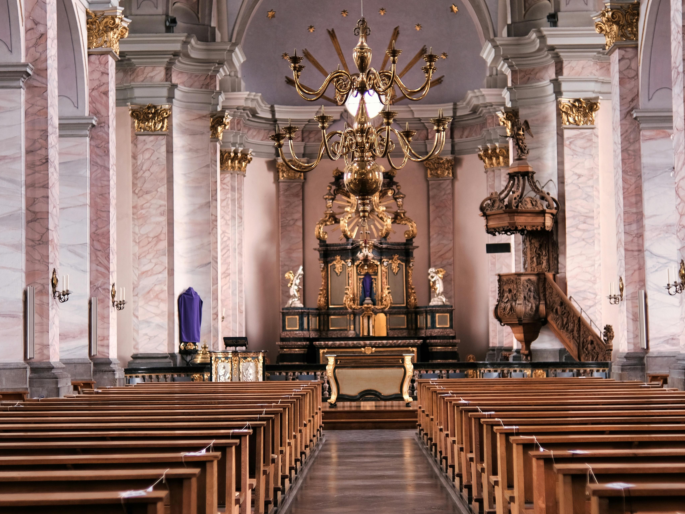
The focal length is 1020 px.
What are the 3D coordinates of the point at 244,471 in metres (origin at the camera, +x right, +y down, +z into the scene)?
(-0.53, 1.16, 5.52)

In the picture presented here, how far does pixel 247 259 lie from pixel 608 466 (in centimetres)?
2394

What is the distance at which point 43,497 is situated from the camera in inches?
122

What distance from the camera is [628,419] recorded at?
5.90m

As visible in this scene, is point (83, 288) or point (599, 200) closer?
point (83, 288)

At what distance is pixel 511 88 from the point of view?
1981 centimetres

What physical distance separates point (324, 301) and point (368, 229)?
2.22 meters

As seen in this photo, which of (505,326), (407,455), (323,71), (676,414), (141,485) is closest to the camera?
(141,485)

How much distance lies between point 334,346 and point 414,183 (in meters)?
5.86

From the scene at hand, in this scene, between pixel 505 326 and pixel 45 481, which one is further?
pixel 505 326

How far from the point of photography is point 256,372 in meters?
16.6

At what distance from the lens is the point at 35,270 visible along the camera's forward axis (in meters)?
11.9

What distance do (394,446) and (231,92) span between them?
567 inches

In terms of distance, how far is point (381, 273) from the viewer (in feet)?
87.4

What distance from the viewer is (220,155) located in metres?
24.3

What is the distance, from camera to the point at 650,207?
1453 centimetres

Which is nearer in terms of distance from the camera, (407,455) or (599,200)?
(407,455)

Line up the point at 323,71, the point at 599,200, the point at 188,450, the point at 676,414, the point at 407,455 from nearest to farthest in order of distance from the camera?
the point at 188,450, the point at 676,414, the point at 407,455, the point at 599,200, the point at 323,71

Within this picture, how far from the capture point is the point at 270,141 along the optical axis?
2836 cm

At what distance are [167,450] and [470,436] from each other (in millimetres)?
3293

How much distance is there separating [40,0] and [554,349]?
11267 mm

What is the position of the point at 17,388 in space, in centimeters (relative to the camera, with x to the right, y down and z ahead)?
(-356, 145, 1127)

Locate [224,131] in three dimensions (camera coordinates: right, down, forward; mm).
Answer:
(-2699, -2890, 23458)
